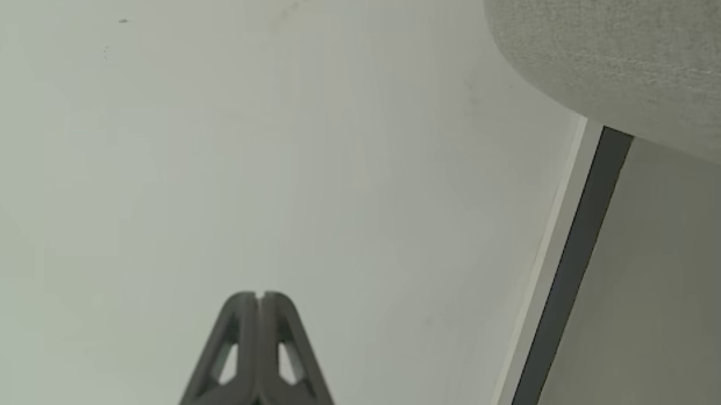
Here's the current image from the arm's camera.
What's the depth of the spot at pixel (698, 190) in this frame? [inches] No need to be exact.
26 in
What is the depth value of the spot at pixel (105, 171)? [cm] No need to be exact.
61 cm
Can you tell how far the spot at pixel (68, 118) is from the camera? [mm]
585 mm
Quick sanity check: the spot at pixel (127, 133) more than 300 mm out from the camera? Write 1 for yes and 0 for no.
1
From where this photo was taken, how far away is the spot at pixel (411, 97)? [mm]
667 mm
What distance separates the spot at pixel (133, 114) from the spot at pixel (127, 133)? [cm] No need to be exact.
2 cm
